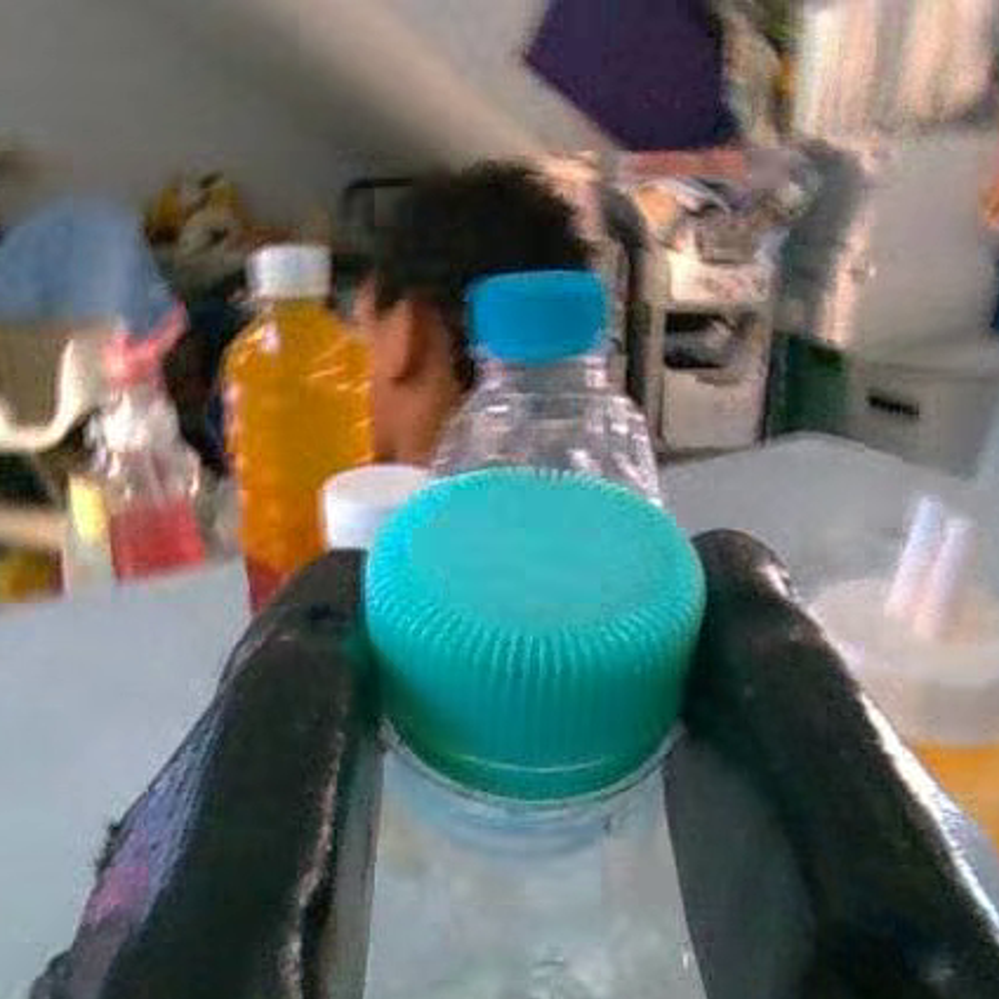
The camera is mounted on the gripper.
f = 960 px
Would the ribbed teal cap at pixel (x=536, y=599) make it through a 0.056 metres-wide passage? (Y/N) Y
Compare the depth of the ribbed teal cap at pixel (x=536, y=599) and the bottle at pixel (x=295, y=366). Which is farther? the bottle
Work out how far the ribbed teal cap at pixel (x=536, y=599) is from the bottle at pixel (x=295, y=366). 35.2 centimetres
